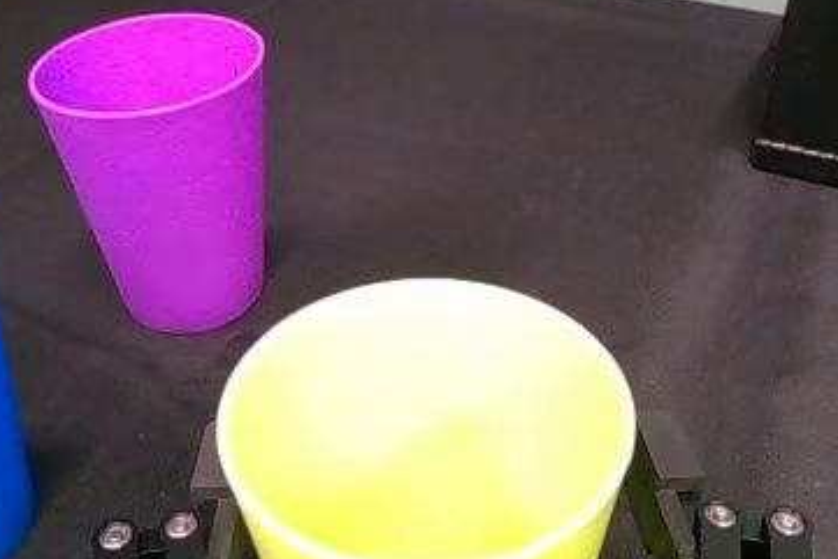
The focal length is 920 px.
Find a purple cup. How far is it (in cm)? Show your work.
Pixel: (103, 93)
Endpoints: (146, 17), (146, 325)
Apparent size = 325 - 17 = 308 px
Actual size ≈ 9.3 cm
Distance from the camera = focal length × actual size / apparent size = 920 × 9.3 / 308 = 27.8 cm
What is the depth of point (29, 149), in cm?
37.5
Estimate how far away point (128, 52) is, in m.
0.277
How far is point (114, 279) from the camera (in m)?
0.279
